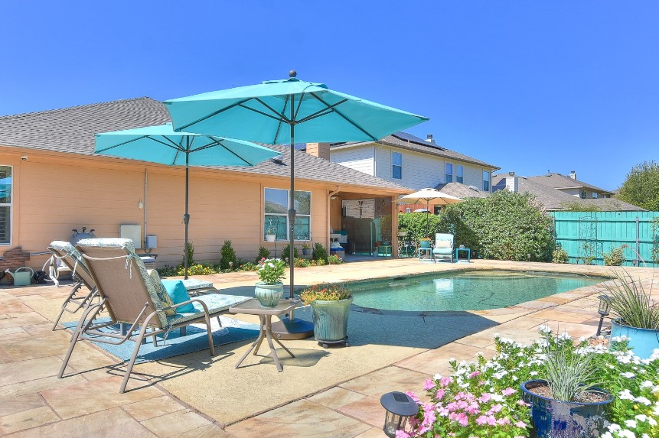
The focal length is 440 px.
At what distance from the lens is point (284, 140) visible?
6.26 metres

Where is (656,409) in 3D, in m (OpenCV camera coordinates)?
(1.56, 0.91, 2.07)

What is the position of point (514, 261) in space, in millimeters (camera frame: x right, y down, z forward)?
(6720, 1528, 15798)

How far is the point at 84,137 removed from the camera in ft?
35.3

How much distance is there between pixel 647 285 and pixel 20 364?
36.3 feet

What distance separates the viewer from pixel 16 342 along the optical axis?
15.2 feet

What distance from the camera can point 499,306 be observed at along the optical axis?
7740 mm

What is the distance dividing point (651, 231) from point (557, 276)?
4.87 meters

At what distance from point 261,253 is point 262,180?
2204 mm

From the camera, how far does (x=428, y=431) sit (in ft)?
7.06

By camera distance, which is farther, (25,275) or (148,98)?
(148,98)

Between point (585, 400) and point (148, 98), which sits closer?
point (585, 400)

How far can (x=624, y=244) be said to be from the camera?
15058mm

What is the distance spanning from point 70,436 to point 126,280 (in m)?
1.42

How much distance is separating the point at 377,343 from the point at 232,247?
8621 mm

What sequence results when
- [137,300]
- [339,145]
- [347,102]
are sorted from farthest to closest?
[339,145] > [347,102] > [137,300]

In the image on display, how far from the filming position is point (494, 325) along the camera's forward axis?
18.6 ft

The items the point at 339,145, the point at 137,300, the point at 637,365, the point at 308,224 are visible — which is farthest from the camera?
the point at 339,145

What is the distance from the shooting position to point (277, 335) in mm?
4892

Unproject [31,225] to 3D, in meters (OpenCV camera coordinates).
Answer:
(-6.47, 0.13, 9.55)

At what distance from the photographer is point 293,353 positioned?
445cm

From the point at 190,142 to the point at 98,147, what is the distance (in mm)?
1684

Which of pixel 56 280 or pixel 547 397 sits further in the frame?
pixel 56 280
